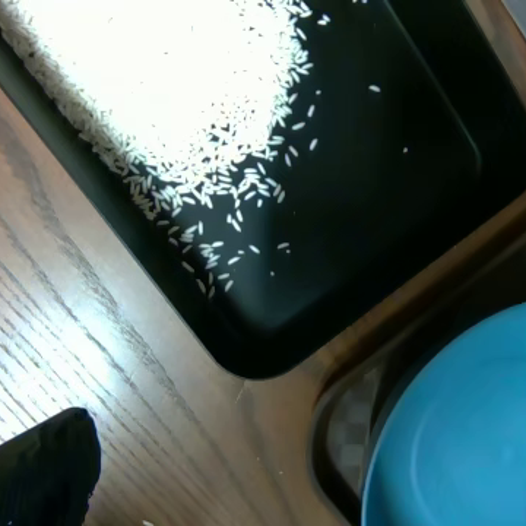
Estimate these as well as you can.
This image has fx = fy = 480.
What is the depth gap between the gripper fingertips and the black tray at column 422, row 161, along the approach direction only in centimeters?
18.4

The black tray at column 422, row 161, relative to the gripper: left side or right side?
right

What's the vertical misalignment between the gripper heading and the black tray at column 422, row 161, seen in the wrist cam in centimeters? Use signs: + is up.
0.9

